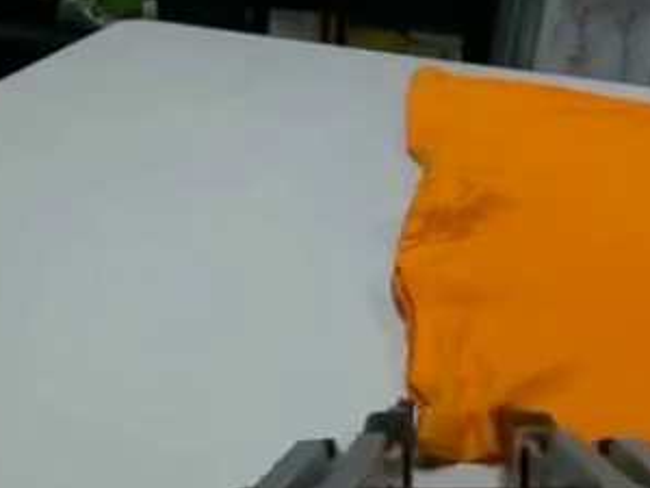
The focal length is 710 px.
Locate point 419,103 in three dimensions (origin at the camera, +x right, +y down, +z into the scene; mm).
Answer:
(62, -91, 462)

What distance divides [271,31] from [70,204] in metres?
1.64

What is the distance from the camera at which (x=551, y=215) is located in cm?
34.2

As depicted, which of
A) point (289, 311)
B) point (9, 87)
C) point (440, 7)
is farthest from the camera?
point (440, 7)

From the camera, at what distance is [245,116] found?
442 mm

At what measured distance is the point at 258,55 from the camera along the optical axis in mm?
554

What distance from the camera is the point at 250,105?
0.46m

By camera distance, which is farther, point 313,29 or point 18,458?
point 313,29

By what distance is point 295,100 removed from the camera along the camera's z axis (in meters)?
0.47

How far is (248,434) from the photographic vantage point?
214 mm

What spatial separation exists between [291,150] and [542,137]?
0.15 m

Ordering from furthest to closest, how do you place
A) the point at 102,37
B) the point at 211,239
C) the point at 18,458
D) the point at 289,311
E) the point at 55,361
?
the point at 102,37, the point at 211,239, the point at 289,311, the point at 55,361, the point at 18,458

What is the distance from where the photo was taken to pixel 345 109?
1.515 ft

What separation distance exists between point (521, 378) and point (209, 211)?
16.4 cm

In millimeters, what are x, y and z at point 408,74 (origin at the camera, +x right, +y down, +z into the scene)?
(64, -127, 536)

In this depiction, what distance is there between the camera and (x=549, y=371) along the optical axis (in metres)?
0.24

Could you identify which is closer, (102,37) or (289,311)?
(289,311)

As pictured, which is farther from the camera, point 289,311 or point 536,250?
point 536,250

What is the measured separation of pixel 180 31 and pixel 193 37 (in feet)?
0.07

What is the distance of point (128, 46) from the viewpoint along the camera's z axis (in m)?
0.55

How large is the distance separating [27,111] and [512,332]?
12.00 inches

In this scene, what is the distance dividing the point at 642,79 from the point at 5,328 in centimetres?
170.2

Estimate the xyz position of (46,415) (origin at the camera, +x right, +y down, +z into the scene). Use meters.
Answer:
(-0.080, 0.050, 0.218)
